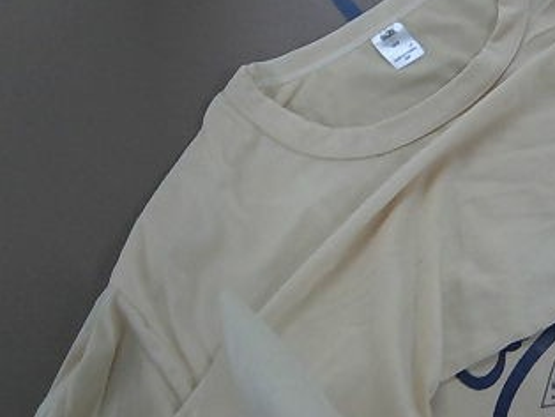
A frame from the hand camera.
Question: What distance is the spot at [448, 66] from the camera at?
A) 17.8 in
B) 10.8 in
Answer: A) 17.8 in

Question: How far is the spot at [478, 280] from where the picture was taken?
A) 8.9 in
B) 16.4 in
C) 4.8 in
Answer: B) 16.4 in

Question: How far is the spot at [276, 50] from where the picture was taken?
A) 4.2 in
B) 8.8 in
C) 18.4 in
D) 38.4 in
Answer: C) 18.4 in

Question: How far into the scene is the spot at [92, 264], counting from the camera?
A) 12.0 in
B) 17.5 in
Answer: B) 17.5 in

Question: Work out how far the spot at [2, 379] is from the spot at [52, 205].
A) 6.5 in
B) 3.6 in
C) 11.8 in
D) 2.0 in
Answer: B) 3.6 in

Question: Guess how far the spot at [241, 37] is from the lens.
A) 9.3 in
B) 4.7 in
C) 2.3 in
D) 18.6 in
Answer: D) 18.6 in

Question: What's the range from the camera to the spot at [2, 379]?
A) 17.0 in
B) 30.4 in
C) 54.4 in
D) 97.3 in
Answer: A) 17.0 in

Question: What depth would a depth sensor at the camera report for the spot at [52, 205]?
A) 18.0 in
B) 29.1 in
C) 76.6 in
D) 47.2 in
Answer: A) 18.0 in

